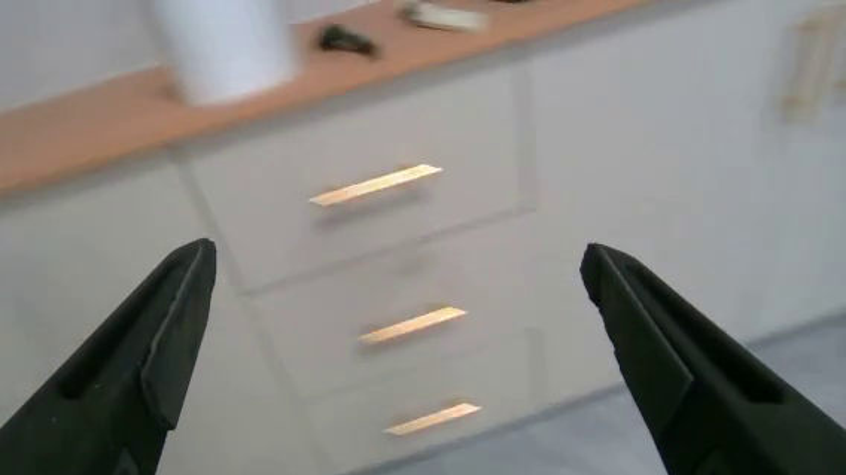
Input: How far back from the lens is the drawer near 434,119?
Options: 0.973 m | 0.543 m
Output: 0.543 m
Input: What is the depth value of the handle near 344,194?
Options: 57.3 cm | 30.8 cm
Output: 57.3 cm
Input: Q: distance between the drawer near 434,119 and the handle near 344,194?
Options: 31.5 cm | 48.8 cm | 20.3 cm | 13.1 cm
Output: 13.1 cm
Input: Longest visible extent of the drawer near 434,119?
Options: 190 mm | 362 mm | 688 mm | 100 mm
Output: 362 mm
